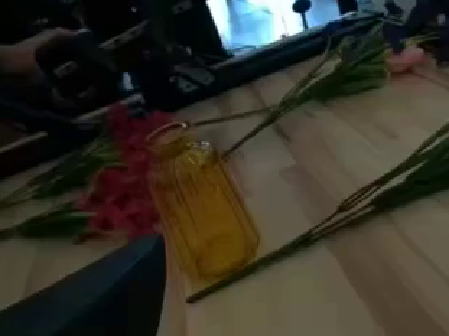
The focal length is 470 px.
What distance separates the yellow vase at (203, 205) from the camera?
328mm

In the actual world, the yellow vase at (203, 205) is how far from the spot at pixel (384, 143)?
201mm

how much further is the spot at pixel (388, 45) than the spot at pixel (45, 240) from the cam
90mm

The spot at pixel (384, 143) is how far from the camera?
431mm

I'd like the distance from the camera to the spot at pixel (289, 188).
422mm

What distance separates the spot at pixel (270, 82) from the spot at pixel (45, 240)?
374mm

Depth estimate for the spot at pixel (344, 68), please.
571mm

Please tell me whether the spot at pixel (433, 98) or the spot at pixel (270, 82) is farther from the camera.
the spot at pixel (270, 82)

